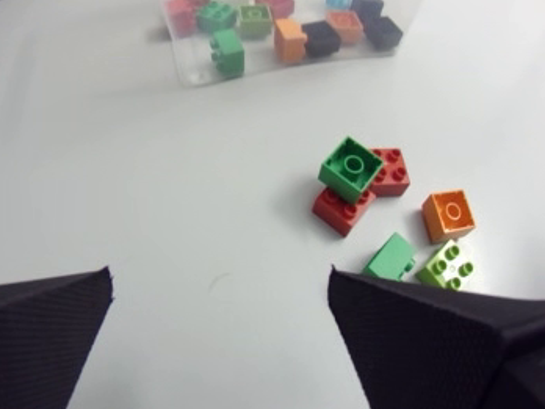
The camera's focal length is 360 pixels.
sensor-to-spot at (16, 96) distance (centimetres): 29.9
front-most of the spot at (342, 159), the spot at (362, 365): spot at (362, 365)
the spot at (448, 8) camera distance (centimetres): 40.7
